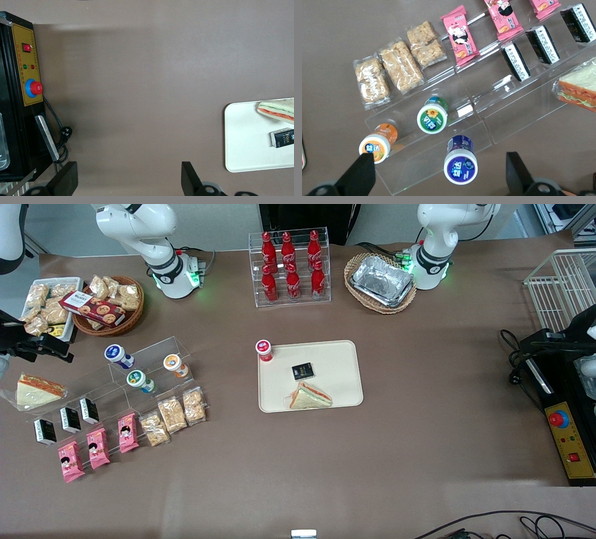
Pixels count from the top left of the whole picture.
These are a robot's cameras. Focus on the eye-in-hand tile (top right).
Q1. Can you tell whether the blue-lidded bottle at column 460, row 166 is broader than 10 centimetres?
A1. No.

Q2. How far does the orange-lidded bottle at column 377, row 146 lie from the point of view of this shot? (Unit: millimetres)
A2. About 419 millimetres.

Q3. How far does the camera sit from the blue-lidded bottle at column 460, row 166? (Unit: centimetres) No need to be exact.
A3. About 36 centimetres.

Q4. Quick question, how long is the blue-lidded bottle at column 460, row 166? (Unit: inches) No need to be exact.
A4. About 4 inches.

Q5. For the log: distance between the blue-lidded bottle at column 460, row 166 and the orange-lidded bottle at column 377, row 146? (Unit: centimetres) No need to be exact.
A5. About 17 centimetres.

